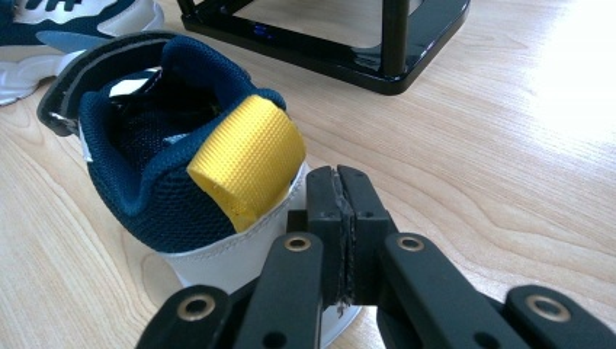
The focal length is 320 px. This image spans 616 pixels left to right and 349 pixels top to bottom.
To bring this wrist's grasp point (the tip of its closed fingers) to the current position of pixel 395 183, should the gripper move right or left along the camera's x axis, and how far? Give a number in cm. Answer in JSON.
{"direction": "right", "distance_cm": 4.3}

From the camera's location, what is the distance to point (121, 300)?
0.545 feet

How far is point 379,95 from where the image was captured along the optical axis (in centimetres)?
23.2

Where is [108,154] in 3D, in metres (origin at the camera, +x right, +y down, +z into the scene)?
(-0.069, -0.007, 0.110)

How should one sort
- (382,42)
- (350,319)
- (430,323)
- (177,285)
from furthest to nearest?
(382,42), (177,285), (350,319), (430,323)

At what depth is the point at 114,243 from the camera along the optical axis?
0.619 feet

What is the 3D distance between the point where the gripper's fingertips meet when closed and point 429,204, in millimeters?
83

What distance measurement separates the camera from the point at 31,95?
12.44 inches

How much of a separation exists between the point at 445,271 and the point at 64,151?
11.60 inches

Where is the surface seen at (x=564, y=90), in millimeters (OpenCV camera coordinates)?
(170, -55, 206)

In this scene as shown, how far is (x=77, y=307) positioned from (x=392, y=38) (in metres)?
0.241

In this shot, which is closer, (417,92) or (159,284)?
(159,284)

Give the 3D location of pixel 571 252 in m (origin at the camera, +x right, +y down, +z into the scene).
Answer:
(0.123, 0.036, 0.145)

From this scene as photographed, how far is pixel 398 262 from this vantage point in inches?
2.56

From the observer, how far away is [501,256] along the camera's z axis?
0.486ft

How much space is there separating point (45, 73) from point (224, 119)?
1.120ft

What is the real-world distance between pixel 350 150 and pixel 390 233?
0.426ft

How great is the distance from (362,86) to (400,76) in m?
0.030

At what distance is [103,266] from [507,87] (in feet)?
0.925

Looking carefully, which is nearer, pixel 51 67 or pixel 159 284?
pixel 159 284

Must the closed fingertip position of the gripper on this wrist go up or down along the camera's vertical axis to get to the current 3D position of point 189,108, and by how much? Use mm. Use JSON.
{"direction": "up", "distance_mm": 38}

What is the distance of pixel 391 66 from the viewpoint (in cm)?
21.7

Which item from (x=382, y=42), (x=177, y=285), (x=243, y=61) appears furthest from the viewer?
(x=243, y=61)

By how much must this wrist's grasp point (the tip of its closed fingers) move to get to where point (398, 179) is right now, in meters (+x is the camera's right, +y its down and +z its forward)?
(0.045, -0.006, 0.072)

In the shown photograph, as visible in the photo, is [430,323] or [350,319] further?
[350,319]

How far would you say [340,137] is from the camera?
21.2 cm

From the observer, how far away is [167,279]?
6.63 inches
